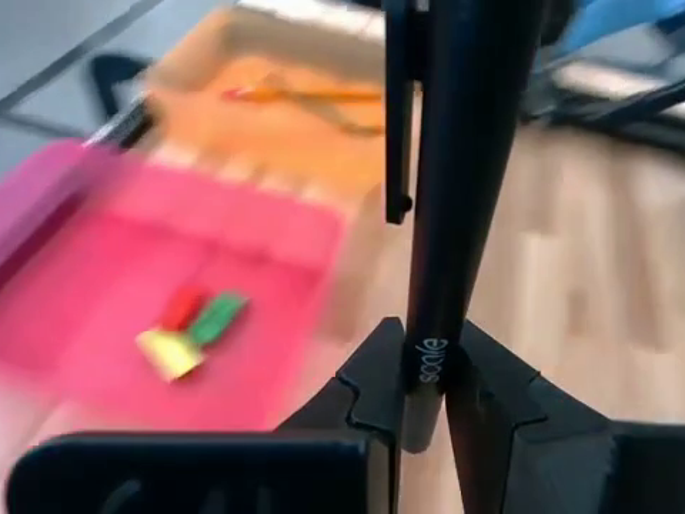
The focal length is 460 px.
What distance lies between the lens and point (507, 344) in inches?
14.72

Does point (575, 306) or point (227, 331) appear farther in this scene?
point (575, 306)

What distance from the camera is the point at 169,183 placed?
409mm

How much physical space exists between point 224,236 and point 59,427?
0.19m

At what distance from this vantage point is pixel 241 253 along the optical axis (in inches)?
16.53

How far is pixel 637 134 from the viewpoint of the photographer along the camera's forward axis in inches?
21.84

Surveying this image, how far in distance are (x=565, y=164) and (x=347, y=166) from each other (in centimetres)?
26.1

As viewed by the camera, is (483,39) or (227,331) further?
(227,331)

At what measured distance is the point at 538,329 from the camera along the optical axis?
1.263ft

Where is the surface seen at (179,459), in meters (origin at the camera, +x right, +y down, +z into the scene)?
(-0.012, 0.016, 0.036)

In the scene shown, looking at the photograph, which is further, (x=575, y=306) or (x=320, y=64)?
(x=320, y=64)

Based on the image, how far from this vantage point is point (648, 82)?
1.938 ft

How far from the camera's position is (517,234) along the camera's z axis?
45.3 centimetres

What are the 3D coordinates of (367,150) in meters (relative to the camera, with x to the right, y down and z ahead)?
(0.029, -0.120, 0.521)

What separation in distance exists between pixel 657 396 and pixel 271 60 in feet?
1.89

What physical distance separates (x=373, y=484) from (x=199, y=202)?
1.323ft

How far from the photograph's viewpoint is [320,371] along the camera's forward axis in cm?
35.3

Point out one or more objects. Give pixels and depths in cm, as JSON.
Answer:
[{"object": "black pen", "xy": [460, 172], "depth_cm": 5.9}, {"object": "pink plastic bin", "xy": [53, 227], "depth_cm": 41.0}, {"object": "orange plastic bin", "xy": [196, 79], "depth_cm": 55.2}]
